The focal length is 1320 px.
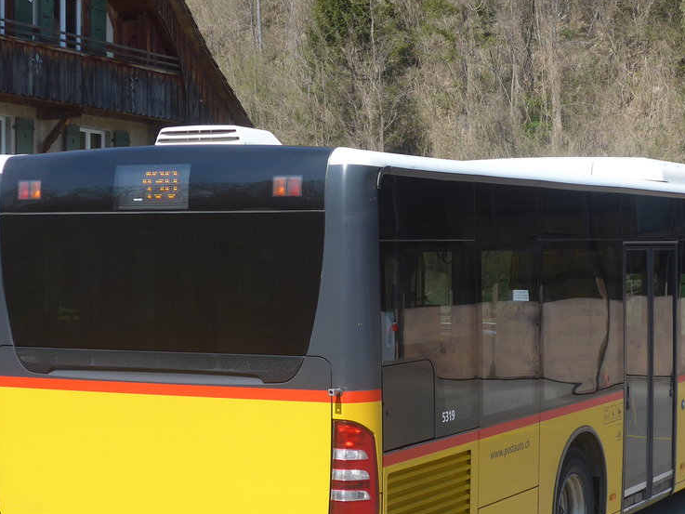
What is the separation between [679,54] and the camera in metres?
55.3

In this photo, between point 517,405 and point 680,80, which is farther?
point 680,80

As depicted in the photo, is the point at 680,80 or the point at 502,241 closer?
the point at 502,241

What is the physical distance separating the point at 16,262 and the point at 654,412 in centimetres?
542

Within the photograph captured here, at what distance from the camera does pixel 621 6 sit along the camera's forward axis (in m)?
56.8

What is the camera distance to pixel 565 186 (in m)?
8.97

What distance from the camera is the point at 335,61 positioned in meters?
52.8

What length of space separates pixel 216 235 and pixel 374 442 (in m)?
1.40

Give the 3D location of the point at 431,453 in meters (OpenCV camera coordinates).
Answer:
(0.48, 1.05, 7.05)

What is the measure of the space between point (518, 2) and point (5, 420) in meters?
50.1

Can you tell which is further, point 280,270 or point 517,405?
point 517,405

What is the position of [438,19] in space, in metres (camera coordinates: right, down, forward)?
(4.01, -9.95, 55.81)

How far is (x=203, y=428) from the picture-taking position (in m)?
6.90

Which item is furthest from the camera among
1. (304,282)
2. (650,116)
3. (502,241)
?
(650,116)

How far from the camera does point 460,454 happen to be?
7.35 metres

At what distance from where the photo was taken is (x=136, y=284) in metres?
7.23

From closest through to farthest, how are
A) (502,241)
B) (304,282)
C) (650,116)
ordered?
(304,282)
(502,241)
(650,116)

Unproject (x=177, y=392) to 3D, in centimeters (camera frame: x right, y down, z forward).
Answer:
(-87, 72, 700)

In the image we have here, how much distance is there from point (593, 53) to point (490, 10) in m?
4.70

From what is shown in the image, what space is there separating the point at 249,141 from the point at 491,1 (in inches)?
1967

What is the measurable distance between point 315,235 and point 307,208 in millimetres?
149

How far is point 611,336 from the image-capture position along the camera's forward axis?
9708mm

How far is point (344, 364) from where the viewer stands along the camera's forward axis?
257 inches
